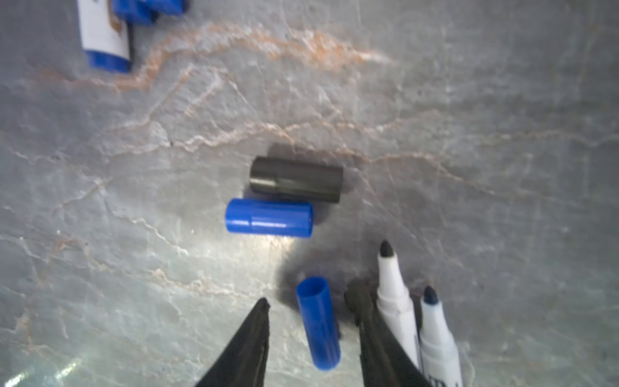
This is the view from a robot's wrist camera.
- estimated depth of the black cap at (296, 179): 3 inches
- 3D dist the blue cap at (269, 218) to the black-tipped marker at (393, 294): 2 inches
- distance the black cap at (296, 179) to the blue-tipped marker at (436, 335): 3 inches
